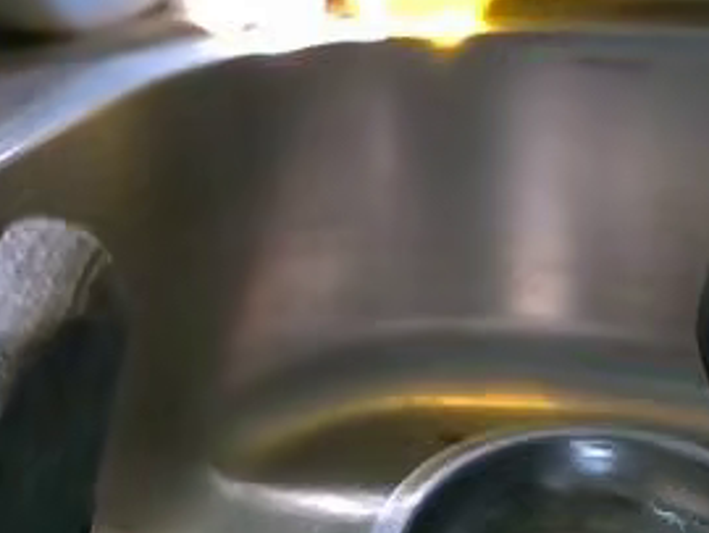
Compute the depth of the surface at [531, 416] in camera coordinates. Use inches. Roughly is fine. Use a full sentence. Seen from the camera, the surface at [531, 416] lies at a depth of 22 inches.
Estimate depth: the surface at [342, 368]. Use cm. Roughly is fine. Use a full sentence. The surface at [342, 368] is at a depth of 57 centimetres.
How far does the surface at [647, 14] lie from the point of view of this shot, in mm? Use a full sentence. The surface at [647, 14] appears at a camera distance of 535 millimetres.
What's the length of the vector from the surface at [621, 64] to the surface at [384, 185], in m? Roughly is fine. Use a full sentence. Taking depth into account, the surface at [621, 64] and the surface at [384, 185] are 0.13 metres apart.
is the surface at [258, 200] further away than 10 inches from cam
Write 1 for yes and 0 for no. 1
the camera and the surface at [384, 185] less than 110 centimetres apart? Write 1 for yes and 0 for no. 1
